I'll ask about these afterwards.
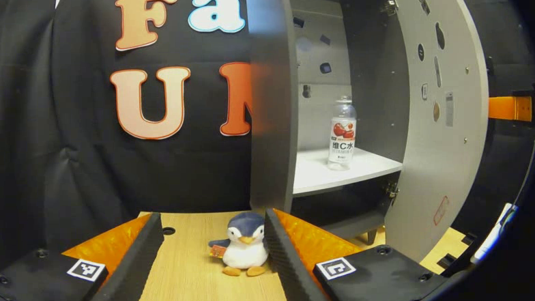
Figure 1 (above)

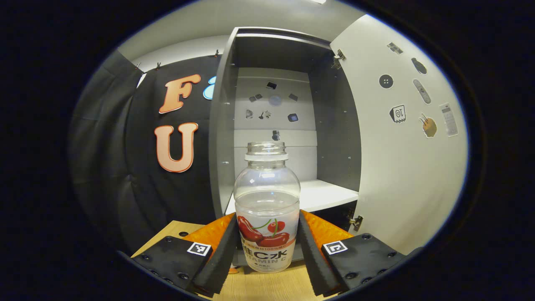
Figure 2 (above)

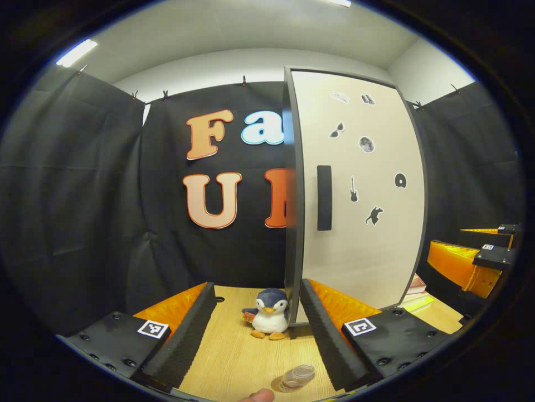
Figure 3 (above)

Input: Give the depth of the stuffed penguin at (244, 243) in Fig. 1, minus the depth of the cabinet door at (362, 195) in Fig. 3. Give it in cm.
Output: 15.2 cm.
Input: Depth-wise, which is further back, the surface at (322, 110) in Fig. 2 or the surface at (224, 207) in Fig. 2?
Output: The surface at (322, 110) in Fig. 2.
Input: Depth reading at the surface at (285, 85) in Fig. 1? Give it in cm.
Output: 40.5 cm.
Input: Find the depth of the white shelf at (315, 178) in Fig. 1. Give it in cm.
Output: 51.2 cm.
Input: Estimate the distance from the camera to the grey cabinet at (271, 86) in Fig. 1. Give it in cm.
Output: 48.8 cm.
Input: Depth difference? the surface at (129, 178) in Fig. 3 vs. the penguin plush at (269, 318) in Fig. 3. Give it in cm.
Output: 30.3 cm.
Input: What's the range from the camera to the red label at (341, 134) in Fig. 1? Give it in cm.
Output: 52.3 cm.
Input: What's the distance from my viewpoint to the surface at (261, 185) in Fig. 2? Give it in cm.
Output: 10.3 cm.
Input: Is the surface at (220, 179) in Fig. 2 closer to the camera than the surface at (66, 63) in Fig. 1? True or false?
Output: True.
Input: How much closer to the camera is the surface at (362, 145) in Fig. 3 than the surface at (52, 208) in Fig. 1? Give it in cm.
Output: 15.8 cm.
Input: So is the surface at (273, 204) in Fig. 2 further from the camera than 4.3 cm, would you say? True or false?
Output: True.
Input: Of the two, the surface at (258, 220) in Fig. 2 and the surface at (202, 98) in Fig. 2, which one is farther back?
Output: The surface at (202, 98) in Fig. 2.
